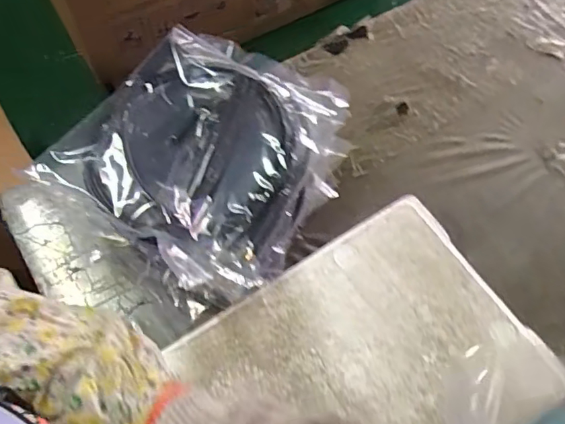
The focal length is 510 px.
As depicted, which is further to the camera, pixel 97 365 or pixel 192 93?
pixel 192 93

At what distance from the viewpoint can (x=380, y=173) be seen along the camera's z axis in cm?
73.7

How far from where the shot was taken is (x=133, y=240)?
1.941 ft

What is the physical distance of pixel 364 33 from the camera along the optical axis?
85.3 cm

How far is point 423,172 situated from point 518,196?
5.48 inches

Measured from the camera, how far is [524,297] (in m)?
0.675

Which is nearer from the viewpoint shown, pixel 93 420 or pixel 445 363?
pixel 93 420

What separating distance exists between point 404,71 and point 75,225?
553 millimetres

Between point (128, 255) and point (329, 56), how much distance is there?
46.6 cm

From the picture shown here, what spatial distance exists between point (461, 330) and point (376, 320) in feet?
0.309

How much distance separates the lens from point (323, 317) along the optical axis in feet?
1.896

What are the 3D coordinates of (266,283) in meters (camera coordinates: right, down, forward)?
(-0.019, 0.084, 0.595)

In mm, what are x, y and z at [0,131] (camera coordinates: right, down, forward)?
(-703, -200, 1256)

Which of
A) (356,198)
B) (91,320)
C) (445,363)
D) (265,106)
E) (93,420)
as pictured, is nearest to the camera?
(93,420)

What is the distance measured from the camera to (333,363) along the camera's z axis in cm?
56.0

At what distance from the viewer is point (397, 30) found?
2.816 ft

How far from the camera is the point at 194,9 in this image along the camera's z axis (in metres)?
1.538

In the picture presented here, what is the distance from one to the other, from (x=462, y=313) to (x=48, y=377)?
0.435m

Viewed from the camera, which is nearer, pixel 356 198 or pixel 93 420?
pixel 93 420

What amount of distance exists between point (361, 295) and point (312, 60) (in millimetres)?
424

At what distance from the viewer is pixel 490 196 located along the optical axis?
2.406 feet

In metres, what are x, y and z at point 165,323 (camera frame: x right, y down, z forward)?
(-0.145, 0.138, 0.629)

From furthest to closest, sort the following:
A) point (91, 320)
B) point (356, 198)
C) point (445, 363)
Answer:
1. point (356, 198)
2. point (445, 363)
3. point (91, 320)
